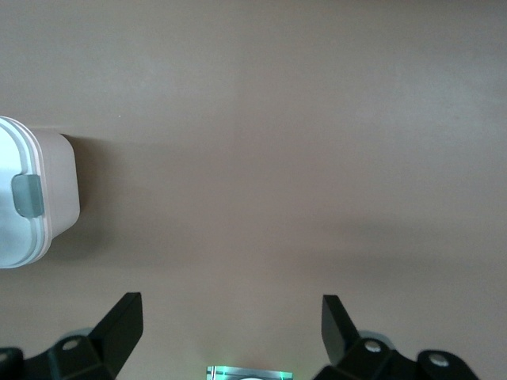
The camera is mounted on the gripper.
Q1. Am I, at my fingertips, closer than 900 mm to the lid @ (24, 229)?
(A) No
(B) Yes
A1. B

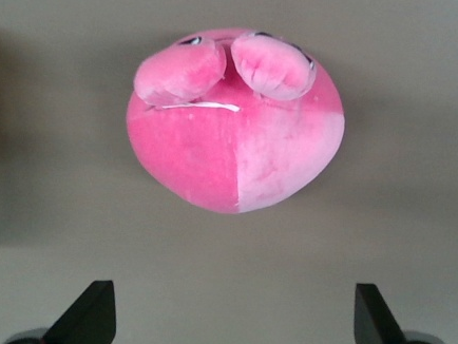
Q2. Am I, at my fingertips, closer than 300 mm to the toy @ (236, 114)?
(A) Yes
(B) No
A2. A

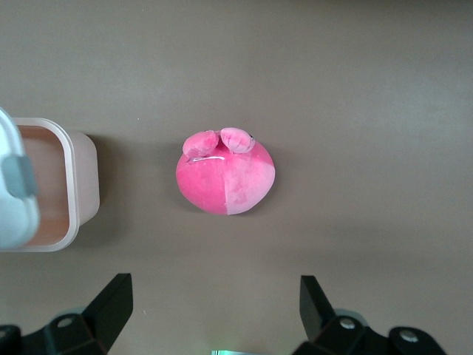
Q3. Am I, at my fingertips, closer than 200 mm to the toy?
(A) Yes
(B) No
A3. B

